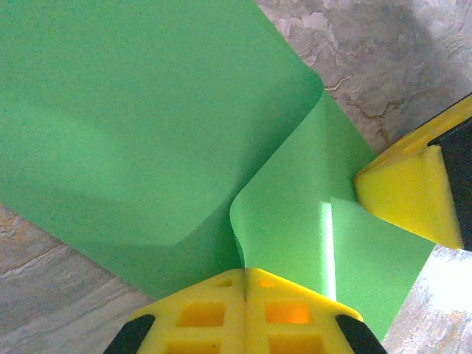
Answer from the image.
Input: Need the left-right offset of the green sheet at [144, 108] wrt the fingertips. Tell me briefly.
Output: 3.1 centimeters to the left.
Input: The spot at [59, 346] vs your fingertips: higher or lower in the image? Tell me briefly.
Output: The spot at [59, 346] is lower in the image.
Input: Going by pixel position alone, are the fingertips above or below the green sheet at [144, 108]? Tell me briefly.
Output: The fingertips appear below the green sheet at [144, 108] in the frame.
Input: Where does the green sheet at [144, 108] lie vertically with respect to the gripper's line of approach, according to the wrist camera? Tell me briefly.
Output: Target offset 5.2 centimeters up.
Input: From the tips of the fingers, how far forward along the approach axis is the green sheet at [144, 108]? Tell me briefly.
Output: Roughly 2.0 centimeters.
